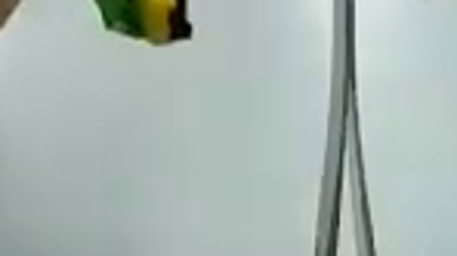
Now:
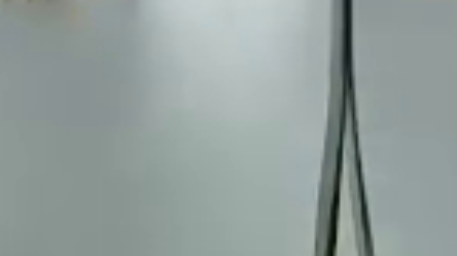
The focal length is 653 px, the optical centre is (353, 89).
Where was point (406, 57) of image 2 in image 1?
out of view
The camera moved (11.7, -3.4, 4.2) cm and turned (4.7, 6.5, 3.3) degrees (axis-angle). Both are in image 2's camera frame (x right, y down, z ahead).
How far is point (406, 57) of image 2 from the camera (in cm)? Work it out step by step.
Match in image 1: out of view, so can't triangulate
Depth ≈ 56.8 cm
